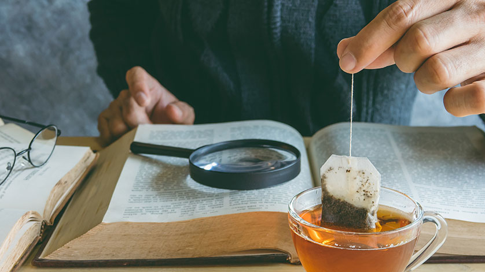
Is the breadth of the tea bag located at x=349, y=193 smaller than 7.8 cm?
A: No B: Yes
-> B
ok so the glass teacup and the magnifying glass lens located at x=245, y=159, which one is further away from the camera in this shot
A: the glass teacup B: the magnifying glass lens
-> B
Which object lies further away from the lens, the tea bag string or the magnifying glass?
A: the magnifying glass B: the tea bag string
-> A
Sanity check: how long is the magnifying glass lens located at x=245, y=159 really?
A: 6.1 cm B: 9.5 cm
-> B
